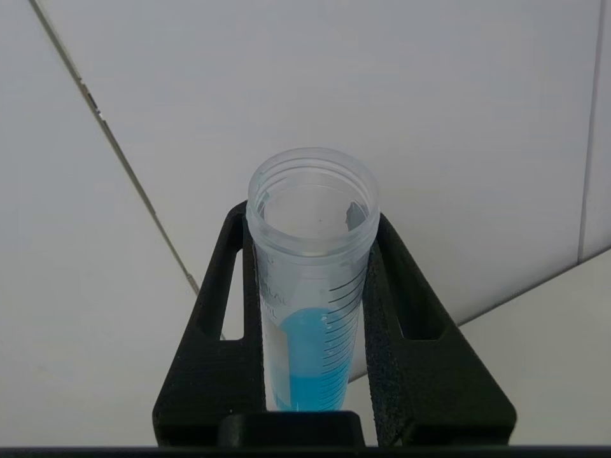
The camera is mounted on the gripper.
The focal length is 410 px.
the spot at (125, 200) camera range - 28.4 centimeters
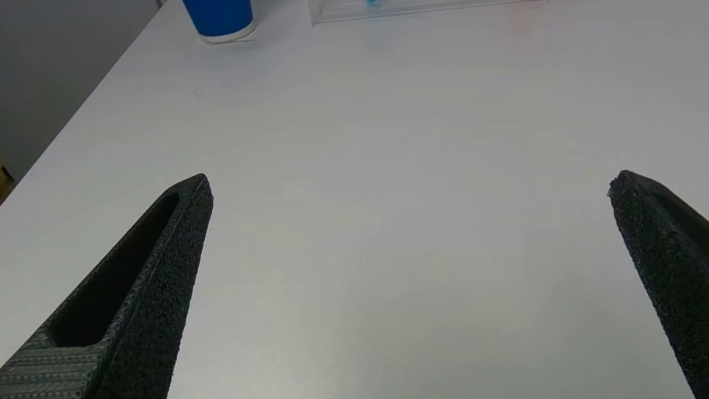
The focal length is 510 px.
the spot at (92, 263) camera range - 30.6 centimeters
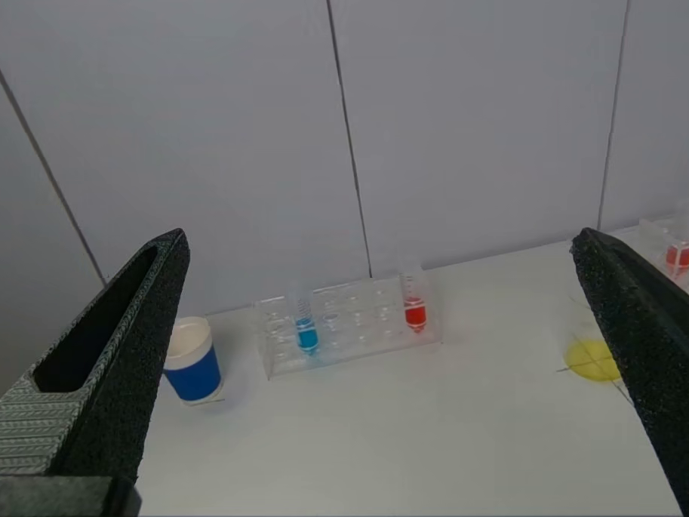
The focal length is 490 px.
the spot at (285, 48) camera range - 60.9 centimeters
